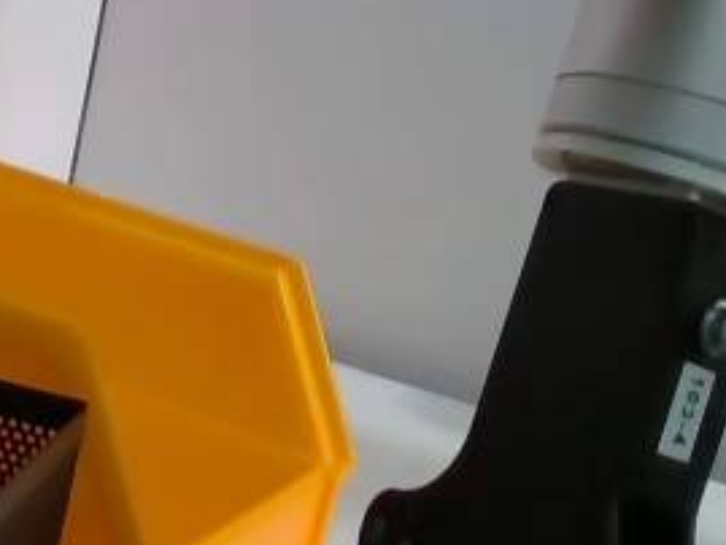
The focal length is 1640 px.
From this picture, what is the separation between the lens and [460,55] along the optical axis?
33.32 inches

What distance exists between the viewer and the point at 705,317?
29.6 centimetres

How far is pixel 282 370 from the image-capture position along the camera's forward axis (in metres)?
0.54

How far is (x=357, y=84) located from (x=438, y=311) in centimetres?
12.7

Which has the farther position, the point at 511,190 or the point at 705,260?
the point at 511,190

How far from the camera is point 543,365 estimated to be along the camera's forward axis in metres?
0.31

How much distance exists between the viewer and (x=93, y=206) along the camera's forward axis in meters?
0.54

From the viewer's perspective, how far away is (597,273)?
30.1 cm

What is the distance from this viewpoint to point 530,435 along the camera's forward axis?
0.31 meters

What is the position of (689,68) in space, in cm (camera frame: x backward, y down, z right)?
(-29.2, -3.6, 5.8)

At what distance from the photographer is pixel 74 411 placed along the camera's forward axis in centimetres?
39.4

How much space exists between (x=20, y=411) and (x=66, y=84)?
49.2cm

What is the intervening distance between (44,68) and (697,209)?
596 millimetres

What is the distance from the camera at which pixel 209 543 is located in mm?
454

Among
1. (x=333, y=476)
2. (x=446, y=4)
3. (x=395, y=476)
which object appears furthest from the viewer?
(x=446, y=4)

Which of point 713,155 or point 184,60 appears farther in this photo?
point 184,60

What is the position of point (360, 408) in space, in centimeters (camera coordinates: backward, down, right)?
(-78.2, 6.5, -0.1)

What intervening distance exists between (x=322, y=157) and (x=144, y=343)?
0.34 meters

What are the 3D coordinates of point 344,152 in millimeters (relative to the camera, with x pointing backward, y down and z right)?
(-868, -63, -10)

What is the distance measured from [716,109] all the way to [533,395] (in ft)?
0.21

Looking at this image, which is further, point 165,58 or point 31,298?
point 165,58

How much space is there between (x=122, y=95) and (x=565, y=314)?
613 mm

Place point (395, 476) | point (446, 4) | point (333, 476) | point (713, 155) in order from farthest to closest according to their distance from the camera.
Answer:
point (446, 4)
point (395, 476)
point (333, 476)
point (713, 155)
